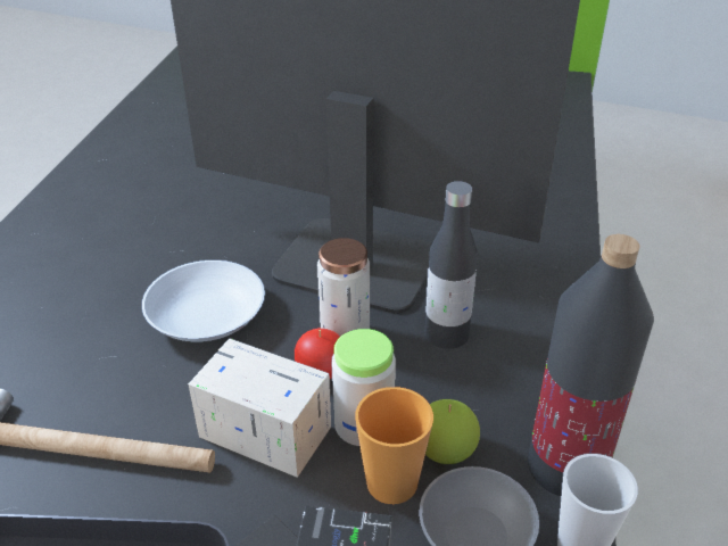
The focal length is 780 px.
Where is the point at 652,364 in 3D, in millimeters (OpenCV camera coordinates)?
(839, 267, 2278)

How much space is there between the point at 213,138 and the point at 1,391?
44.7cm

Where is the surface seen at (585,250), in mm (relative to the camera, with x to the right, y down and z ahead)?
(341, -34, 1205)

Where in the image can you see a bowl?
(203,300)

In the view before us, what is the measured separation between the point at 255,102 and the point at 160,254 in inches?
11.49

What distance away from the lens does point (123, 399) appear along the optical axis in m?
0.966

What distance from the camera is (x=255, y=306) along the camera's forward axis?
1.072 m

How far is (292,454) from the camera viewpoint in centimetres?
85.1

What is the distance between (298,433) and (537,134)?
0.449 m

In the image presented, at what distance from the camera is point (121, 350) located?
3.394 feet

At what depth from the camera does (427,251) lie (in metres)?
1.187

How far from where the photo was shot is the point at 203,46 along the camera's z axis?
3.442 feet

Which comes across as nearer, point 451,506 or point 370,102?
point 451,506

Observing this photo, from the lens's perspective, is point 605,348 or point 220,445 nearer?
point 605,348

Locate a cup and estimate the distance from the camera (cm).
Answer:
(598,493), 78.6 cm

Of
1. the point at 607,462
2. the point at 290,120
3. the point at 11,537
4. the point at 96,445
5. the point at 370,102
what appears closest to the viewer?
the point at 607,462

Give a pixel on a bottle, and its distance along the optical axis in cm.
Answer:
[452,273], 95.7 cm

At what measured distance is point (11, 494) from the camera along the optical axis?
858 millimetres

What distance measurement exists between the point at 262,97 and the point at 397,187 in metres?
0.220

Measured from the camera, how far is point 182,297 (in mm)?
1108
